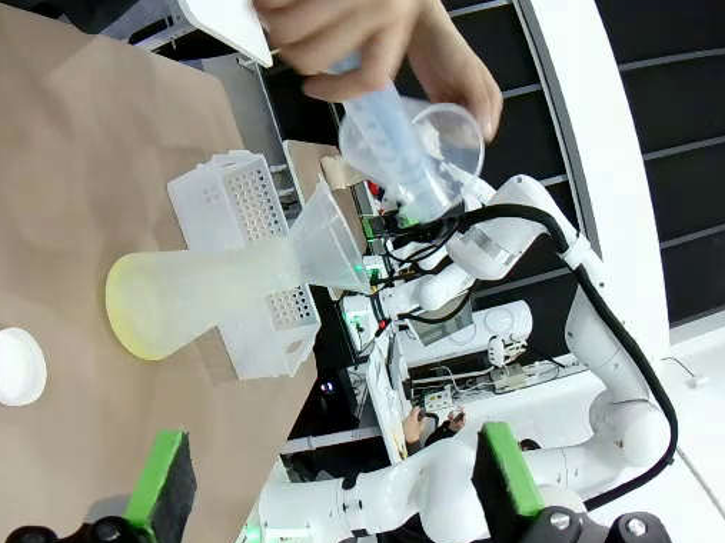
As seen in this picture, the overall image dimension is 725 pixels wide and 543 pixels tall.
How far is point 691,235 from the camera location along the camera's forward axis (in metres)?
4.229

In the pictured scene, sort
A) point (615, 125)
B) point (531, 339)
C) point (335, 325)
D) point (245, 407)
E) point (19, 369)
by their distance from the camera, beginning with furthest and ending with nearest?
point (531, 339) > point (615, 125) > point (335, 325) > point (245, 407) > point (19, 369)

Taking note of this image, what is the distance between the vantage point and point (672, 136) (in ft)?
13.036

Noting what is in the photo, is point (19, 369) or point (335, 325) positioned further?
point (335, 325)

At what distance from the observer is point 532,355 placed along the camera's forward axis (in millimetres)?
4862

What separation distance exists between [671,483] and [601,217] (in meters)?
2.293

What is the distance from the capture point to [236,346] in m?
0.629

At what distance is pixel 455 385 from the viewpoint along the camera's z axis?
4.986 metres

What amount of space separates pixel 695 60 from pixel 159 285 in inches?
197.46

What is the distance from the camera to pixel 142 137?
0.562 m

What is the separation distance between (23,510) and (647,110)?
4854mm

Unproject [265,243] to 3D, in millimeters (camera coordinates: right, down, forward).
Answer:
(-80, -23, 421)

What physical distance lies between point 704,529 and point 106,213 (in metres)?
3.488

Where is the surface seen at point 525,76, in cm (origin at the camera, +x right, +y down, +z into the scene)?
(143.3, -171.0, 416.5)

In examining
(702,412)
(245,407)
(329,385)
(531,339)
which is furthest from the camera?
(531,339)

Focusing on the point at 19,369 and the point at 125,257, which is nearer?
the point at 19,369

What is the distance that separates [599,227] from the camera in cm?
421.1

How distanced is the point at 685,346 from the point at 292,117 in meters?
4.392

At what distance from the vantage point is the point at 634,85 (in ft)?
12.788

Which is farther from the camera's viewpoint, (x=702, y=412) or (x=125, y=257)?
(x=702, y=412)

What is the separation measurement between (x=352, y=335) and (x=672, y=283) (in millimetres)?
3912

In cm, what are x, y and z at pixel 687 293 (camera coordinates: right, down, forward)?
(321.1, 18.2, 441.6)

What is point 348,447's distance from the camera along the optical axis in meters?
2.402
